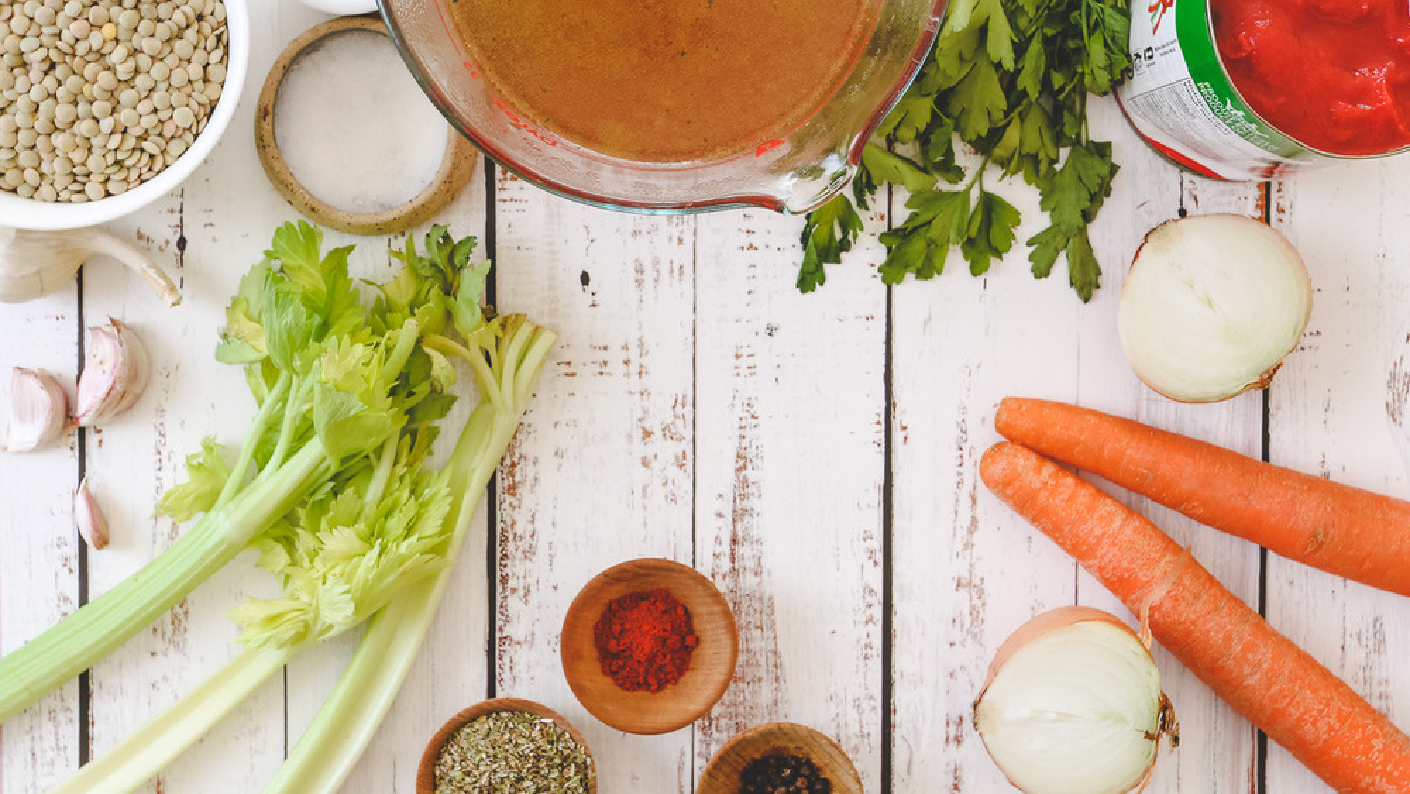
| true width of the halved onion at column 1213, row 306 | 2.9 in |
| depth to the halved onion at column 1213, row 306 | 18.7 in |
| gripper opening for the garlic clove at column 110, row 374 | 1.0 in |
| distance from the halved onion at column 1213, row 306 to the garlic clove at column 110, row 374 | 16.2 in |
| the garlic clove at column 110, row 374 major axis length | 1.6 in |
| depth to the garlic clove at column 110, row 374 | 18.9 in |
